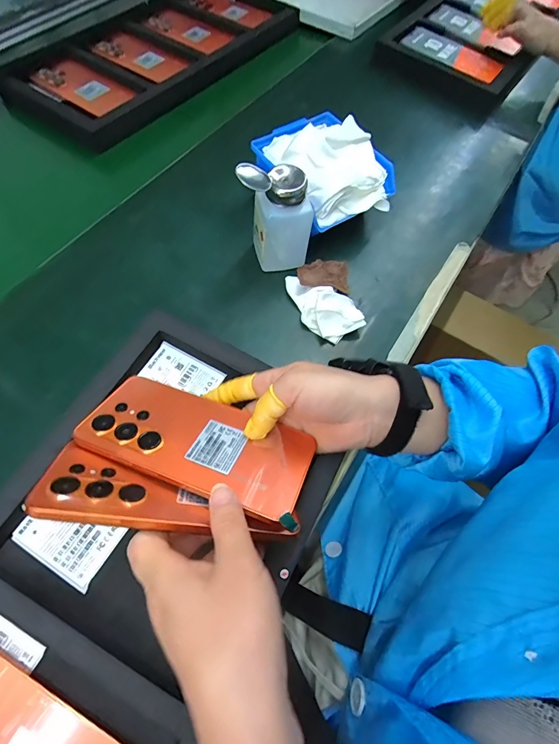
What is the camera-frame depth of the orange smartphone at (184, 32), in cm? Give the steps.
Edges: (151, 16), (223, 46)
Actual size across the line of sight ≈ 13.9 cm
Size in the image = √((223 - 151)² + (46 - 16)²) = 78 px
Focal length ≈ 370 px
Distance = focal length × actual size / size in the image = 370 × 13.9 / 78 = 65.9 cm
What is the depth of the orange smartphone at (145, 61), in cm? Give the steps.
Edges: (92, 47), (188, 65)
Actual size across the line of sight ≈ 16.0 cm
Size in the image = √((188 - 92)² + (65 - 47)²) = 98 px
Distance = focal length × actual size / size in the image = 370 × 16.0 / 98 = 60.4 cm
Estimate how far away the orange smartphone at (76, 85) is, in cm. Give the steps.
Edges: (41, 68), (122, 105)
Actual size across the line of sight ≈ 13.5 cm
Size in the image = √((122 - 41)² + (105 - 68)²) = 89 px
Distance = focal length × actual size / size in the image = 370 × 13.5 / 89 = 56.1 cm
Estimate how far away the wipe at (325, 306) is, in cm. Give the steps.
Edges: (284, 279), (365, 324)
Actual size across the line of sight ≈ 10.0 cm
Size in the image = √((365 - 284)² + (324 - 279)²) = 93 px
Distance = focal length × actual size / size in the image = 370 × 10.0 / 93 = 39.8 cm
